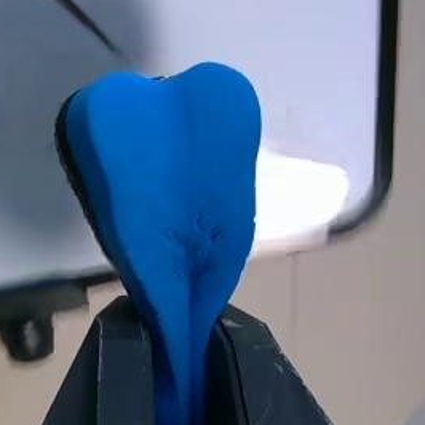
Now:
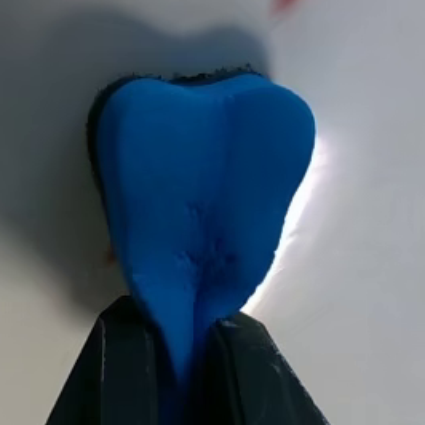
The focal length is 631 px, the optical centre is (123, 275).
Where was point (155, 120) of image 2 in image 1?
moved
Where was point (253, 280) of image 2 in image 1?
moved
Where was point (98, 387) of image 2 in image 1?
on the gripper
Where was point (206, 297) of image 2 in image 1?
moved
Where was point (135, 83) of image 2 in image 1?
moved
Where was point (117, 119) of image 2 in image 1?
moved
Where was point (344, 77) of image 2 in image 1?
out of view
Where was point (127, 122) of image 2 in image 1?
moved
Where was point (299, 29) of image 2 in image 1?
out of view
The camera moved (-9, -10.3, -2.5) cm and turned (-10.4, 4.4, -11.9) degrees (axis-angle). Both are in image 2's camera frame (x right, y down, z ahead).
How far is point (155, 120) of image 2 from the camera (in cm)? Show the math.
In image 1: it moved, so can't triangulate
Estimated depth ≈ 9.6 cm
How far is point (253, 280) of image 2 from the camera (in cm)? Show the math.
In image 1: it moved, so can't triangulate
Estimated depth ≈ 10.8 cm
